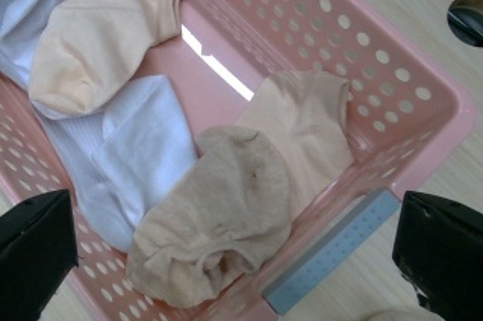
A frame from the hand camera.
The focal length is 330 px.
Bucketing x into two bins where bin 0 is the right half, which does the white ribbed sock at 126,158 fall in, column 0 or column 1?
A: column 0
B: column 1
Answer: B
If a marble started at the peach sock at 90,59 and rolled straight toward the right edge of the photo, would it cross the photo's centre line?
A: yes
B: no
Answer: A
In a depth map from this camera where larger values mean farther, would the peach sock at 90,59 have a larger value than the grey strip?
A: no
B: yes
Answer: B
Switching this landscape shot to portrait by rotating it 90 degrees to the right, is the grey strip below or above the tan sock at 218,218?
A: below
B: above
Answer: A
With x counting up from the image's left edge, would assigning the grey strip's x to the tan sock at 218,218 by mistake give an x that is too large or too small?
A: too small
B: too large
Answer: B
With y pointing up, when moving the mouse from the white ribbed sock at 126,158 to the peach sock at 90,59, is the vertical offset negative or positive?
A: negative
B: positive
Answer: B
